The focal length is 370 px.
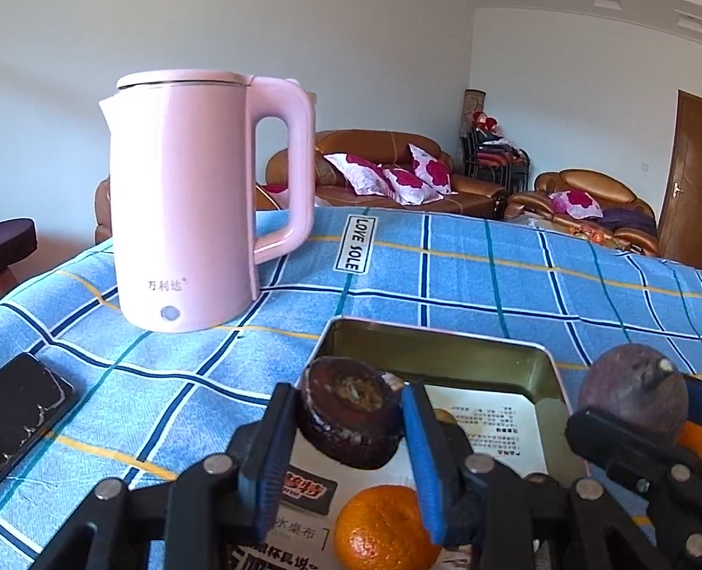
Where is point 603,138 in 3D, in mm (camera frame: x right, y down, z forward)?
(2776, -1644, 3181)

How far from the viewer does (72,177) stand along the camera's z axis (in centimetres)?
155.6

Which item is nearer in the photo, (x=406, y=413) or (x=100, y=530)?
(x=100, y=530)

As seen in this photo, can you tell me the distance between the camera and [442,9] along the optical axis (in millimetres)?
3244

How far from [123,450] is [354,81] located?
320.4cm

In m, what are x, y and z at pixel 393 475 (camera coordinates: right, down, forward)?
(0.023, 0.103, 0.182)

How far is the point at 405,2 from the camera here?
112.13 inches

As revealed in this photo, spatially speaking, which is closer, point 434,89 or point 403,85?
point 403,85

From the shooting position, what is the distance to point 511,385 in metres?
0.241

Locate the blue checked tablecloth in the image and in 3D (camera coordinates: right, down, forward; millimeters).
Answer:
(512,279), at (178, -7, 385)

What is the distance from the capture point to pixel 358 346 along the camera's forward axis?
0.255 m

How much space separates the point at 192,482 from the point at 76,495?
0.483ft

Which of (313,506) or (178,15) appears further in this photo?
(178,15)

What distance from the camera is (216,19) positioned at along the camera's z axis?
5.924 ft

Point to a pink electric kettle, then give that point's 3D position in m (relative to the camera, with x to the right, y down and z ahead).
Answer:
(195, 206), at (-0.122, -0.063, 0.270)

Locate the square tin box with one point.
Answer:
(439, 349)

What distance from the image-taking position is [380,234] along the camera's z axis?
16.89 inches

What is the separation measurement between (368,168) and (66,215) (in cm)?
187.1

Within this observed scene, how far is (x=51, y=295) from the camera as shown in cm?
27.0

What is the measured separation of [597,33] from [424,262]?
15.110 feet
